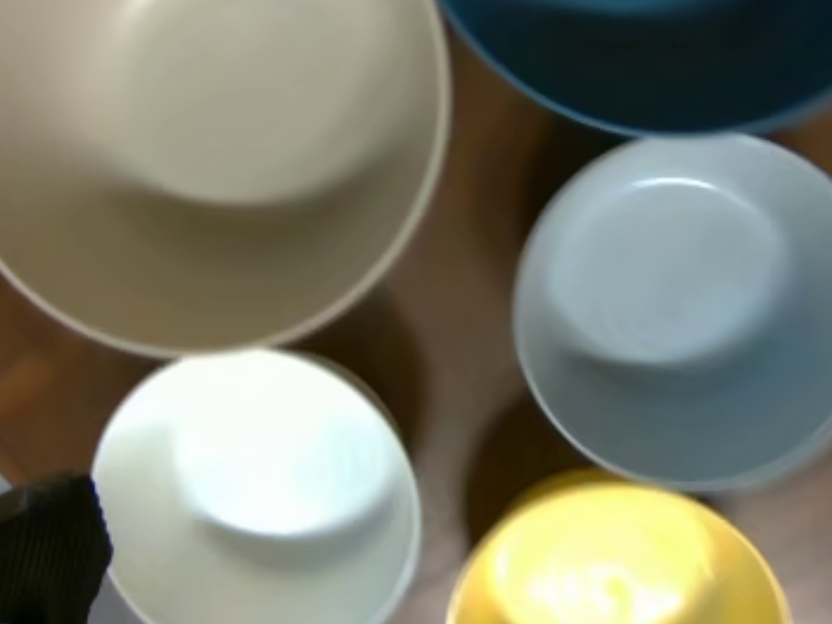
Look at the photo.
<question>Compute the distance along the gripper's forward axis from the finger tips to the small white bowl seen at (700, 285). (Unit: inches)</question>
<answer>7.6 in</answer>
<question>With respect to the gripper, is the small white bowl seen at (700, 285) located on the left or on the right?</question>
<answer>Right</answer>
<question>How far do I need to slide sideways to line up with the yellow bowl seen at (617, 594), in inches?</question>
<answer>Right 2.5 in</answer>
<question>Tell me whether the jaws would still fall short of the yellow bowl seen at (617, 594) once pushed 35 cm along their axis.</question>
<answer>No</answer>
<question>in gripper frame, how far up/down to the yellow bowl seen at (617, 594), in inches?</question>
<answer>Down 7.1 in</answer>
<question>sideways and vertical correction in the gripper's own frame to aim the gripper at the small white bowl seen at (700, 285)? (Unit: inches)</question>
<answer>Right 3.6 in and down 2.4 in</answer>
